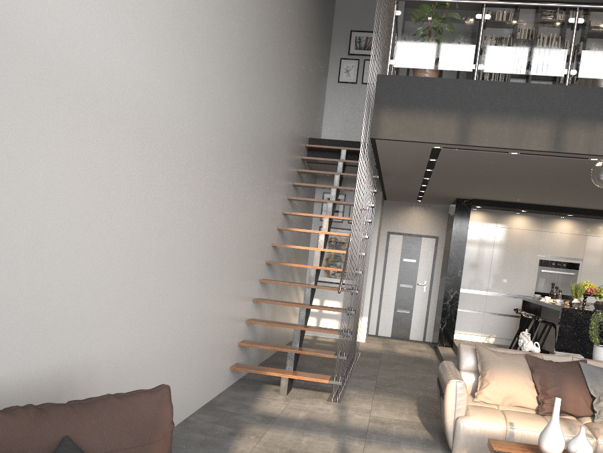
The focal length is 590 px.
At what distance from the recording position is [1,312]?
2.41m

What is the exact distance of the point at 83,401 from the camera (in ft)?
6.87

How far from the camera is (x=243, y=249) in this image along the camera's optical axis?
20.0 ft

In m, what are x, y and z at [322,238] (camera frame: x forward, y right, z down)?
(7.57, 0.28, 0.16)

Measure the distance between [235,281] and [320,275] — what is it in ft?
15.3

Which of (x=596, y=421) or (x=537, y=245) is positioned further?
(x=537, y=245)

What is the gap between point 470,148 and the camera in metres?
5.85

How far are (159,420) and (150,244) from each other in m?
1.80

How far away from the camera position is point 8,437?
179 cm

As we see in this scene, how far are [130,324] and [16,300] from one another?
115 cm

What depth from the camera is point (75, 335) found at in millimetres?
2982

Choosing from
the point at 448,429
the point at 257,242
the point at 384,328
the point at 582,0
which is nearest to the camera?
the point at 448,429

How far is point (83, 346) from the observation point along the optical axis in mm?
3066

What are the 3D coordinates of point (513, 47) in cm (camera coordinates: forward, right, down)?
(579, 199, -165)

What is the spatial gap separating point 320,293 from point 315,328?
4083mm

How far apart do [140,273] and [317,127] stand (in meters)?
6.84

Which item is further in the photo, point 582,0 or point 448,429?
point 582,0

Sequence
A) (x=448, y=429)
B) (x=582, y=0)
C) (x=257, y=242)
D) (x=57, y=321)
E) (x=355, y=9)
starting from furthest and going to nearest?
(x=355, y=9)
(x=582, y=0)
(x=257, y=242)
(x=448, y=429)
(x=57, y=321)

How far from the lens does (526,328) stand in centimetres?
909

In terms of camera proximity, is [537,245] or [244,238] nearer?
[244,238]

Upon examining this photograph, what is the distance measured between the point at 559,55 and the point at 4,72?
16.3 ft

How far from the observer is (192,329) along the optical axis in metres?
4.74

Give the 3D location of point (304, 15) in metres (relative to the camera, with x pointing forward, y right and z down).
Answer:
(8.15, 0.04, -2.72)
